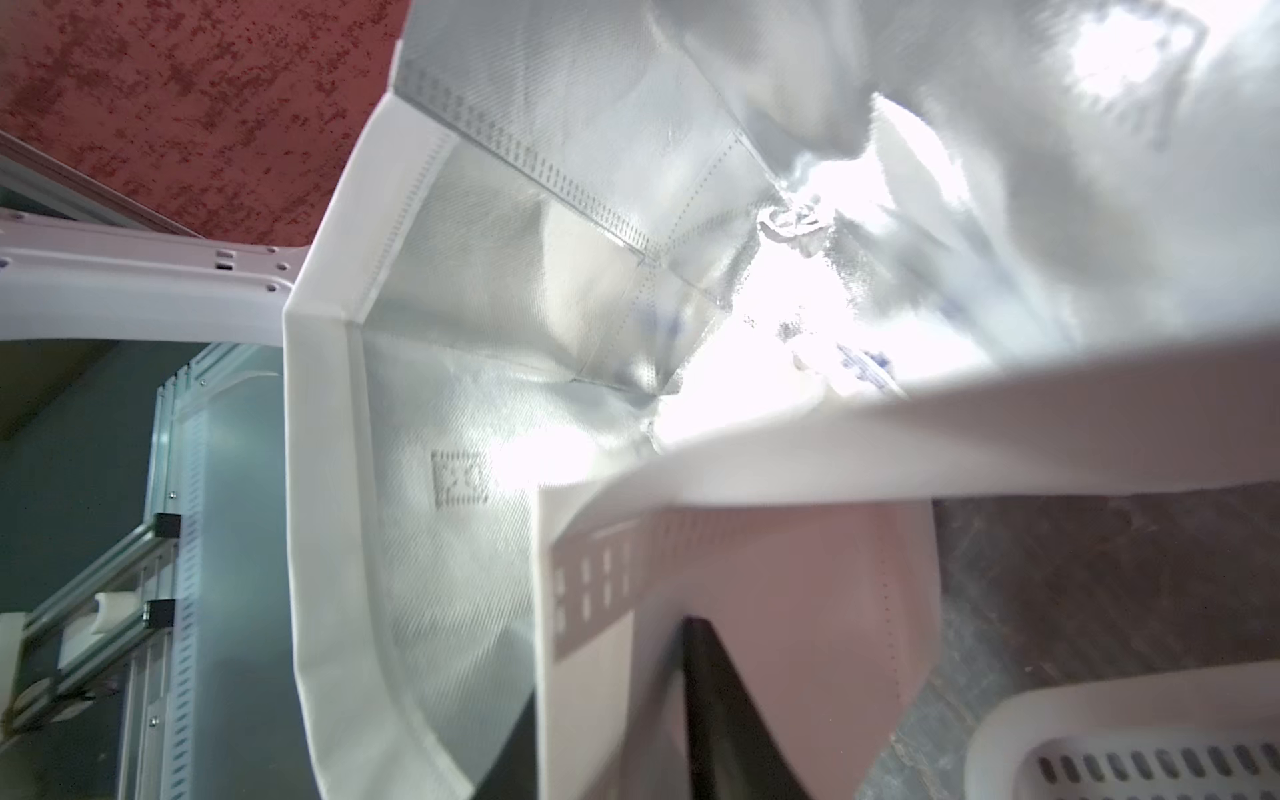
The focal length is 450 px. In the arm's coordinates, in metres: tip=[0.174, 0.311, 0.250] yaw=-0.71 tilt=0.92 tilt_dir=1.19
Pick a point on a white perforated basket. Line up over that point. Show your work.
White perforated basket: pixel (1095, 748)
Where the gripper would land: (773, 610)
Offset right in the picture ≈ 0.148 m
Offset up in the picture ≈ -0.055 m
Picture right, in the arm's axes = (cos(yaw), sin(yaw)) = (cos(-0.71), sin(-0.71)) = (0.758, -0.652)
Picture up, in the arm's axes = (-sin(yaw), cos(yaw)) = (0.652, 0.758)
Move = offset right × picture right + offset up × picture up = 0.148 × (0.758, -0.652) + (-0.055) × (0.652, 0.758) = (0.076, -0.138) m
Target = tip + move = (0.174, 0.311) + (0.076, -0.138) = (0.250, 0.173) m
Distance to move = √(0.076² + (-0.138)²) = 0.158 m
Lined up already (within 0.02 m)? 0.158 ≥ 0.02, so no
